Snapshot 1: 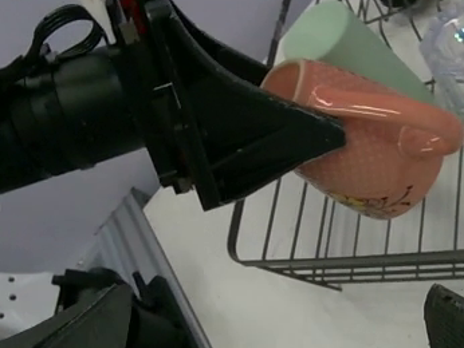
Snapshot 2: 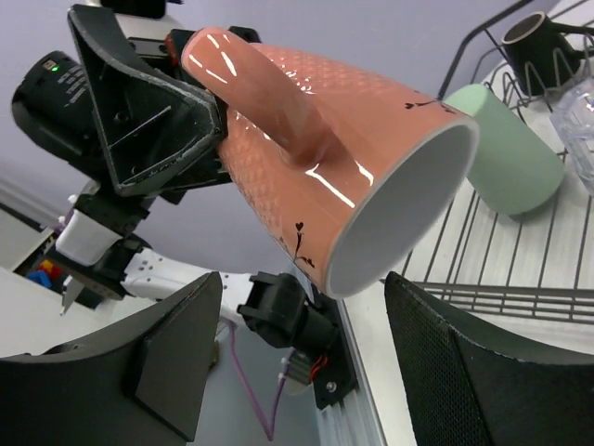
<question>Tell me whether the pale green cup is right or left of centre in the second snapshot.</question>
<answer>right</answer>
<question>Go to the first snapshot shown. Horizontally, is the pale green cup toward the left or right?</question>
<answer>right</answer>
